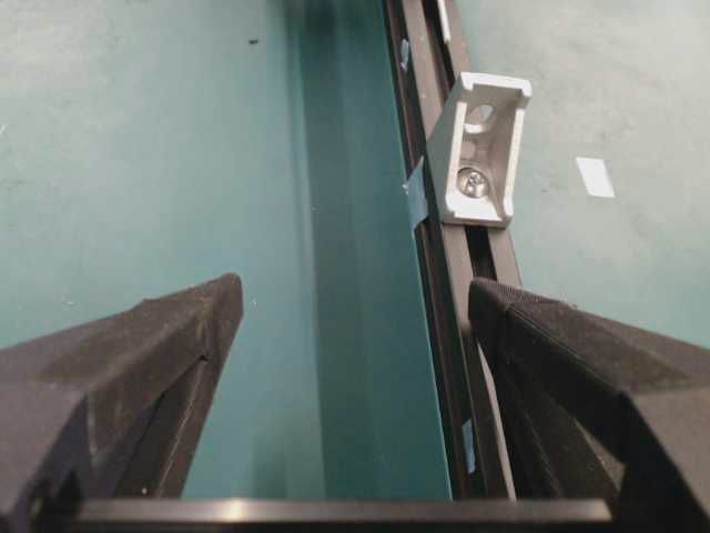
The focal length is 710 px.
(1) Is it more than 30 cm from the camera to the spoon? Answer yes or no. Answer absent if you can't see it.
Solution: absent
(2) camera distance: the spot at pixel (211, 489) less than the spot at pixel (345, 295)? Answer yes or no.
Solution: Yes.
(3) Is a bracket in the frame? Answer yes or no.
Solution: Yes.
